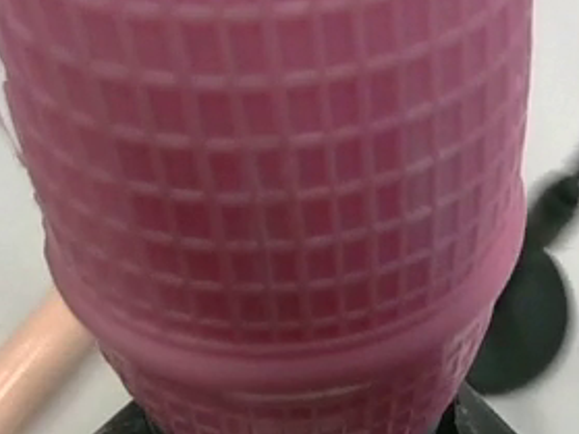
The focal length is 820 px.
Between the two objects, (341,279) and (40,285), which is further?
(40,285)

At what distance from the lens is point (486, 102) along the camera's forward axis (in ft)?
0.22

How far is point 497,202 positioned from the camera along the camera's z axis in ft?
0.25

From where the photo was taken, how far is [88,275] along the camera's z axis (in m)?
0.08

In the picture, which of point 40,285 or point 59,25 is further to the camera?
point 40,285

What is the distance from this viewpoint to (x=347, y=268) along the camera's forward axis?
7.0 centimetres

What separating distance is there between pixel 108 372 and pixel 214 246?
41.1cm

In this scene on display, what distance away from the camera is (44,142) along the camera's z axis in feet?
0.23

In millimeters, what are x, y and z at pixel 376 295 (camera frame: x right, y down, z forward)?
(8, 7, 73)

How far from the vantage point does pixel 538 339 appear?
18.17 inches

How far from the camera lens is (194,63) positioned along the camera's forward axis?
0.192 feet

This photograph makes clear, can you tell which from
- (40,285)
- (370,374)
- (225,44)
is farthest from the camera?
(40,285)

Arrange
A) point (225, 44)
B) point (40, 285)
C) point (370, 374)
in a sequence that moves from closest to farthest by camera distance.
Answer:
1. point (225, 44)
2. point (370, 374)
3. point (40, 285)

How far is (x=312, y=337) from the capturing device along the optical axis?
7.4 centimetres

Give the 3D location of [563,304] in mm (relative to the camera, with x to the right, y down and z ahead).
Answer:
(164, 52, 473)

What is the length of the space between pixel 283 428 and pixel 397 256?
2.6 cm

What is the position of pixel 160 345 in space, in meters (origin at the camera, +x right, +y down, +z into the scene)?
(-0.012, 0.012, 0.077)

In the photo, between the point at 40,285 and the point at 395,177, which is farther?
the point at 40,285

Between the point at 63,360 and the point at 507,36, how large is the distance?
40.1 cm

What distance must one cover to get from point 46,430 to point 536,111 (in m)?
0.37

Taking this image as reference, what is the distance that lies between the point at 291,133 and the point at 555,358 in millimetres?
436

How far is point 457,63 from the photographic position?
6.4 cm

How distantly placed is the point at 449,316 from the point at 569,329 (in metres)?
0.42
